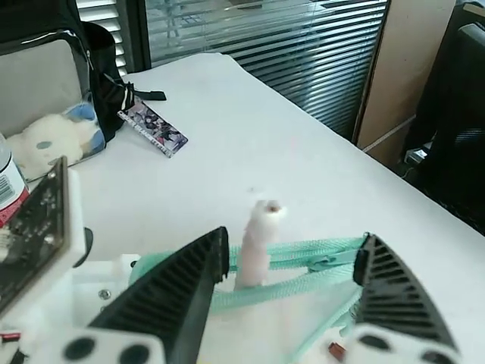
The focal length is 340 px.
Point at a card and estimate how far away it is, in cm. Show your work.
Location: (152, 129)
Opposite edges: (130, 108), (179, 149)
Span in pixels = √((179 − 130)² + (149 − 108)²) = 64 px
Physical span ≈ 9.6 cm
Distance from the camera = focal length × physical span / span in pixels = 340 × 9.6 / 64 = 51.0 cm
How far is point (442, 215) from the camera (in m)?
0.483
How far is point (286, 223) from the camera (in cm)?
44.5
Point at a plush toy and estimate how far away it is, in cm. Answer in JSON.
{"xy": [45, 136], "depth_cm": 41.4}
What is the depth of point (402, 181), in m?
0.526
